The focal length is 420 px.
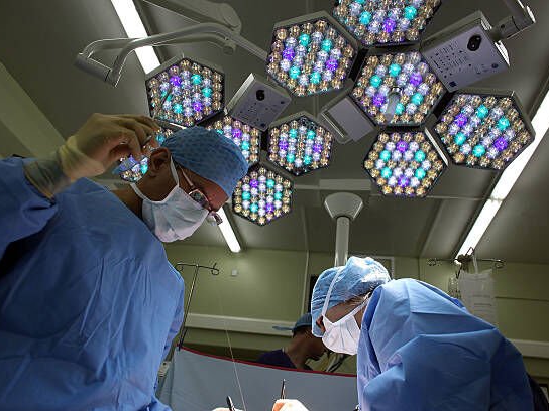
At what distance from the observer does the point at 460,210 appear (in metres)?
3.38

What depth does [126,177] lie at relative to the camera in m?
2.20

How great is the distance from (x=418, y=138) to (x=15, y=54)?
2366 mm

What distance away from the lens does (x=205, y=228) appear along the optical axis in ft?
13.2

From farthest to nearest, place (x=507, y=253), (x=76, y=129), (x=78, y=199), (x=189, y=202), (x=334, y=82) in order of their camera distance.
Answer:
1. (x=507, y=253)
2. (x=76, y=129)
3. (x=334, y=82)
4. (x=189, y=202)
5. (x=78, y=199)

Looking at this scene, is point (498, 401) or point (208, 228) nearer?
point (498, 401)

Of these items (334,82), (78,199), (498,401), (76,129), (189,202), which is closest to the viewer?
(498,401)

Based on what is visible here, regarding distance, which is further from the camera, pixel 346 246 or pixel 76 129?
pixel 76 129

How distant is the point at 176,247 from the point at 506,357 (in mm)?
3820

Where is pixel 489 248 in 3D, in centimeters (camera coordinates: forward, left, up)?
(378, -194, -39)

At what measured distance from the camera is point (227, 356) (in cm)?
391

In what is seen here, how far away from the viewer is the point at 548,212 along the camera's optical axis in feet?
10.6

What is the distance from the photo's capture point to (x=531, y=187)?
303cm

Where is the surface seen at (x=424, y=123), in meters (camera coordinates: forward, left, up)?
(1.93, -0.69, 0.38)

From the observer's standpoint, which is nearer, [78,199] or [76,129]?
[78,199]

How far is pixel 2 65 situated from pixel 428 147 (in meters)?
2.55

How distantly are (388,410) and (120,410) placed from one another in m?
0.59

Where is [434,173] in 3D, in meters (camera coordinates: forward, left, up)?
(2.13, -0.81, 0.16)

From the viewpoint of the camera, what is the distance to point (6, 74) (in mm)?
2665

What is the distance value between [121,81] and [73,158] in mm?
1977

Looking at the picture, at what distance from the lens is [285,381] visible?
2271mm

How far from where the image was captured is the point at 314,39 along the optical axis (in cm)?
169

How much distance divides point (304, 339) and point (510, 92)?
186 cm
